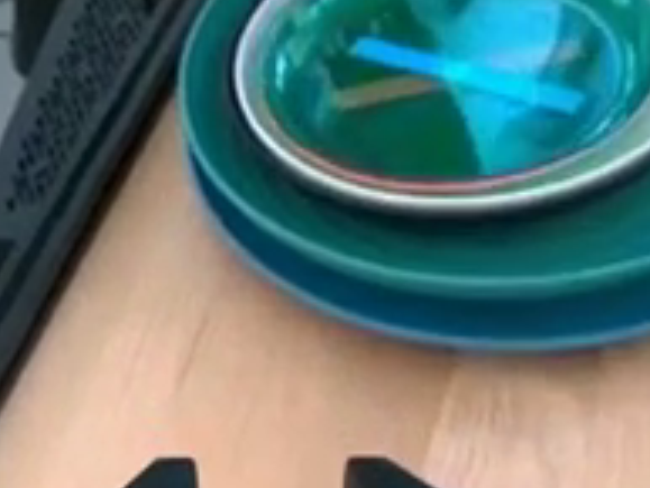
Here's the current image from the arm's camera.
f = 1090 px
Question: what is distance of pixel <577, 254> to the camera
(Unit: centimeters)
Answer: Roughly 38.1 cm.

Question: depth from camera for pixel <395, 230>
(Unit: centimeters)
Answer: Pixel <395, 230> sits about 40.1 cm away.

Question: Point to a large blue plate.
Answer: <506, 318>

